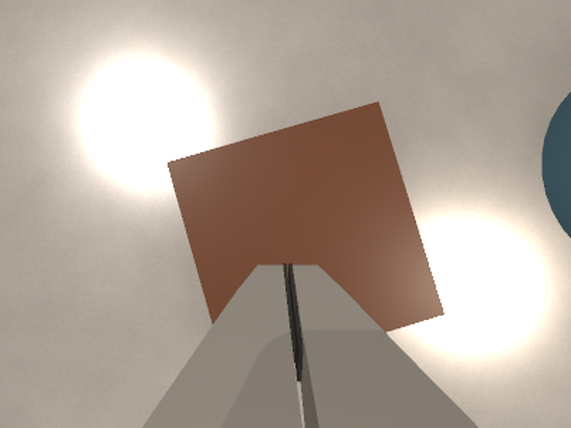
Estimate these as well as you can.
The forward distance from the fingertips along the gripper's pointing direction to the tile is 2.6 centimetres.
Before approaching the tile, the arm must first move 0.9 centimetres to the right and 0.7 centimetres up.
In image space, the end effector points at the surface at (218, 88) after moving up.
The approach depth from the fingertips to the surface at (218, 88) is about 5.5 centimetres.
